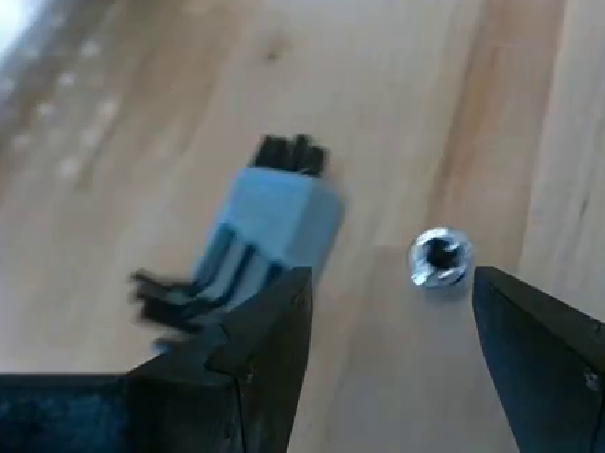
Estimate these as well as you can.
Does the width of the small steel socket exceed 1.3 inches? True or false? -> False
So how far away from us is the small steel socket in this picture? -> About 4.7 inches
how far away is the bench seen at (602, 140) from the camera in this shot -> About 5.5 inches
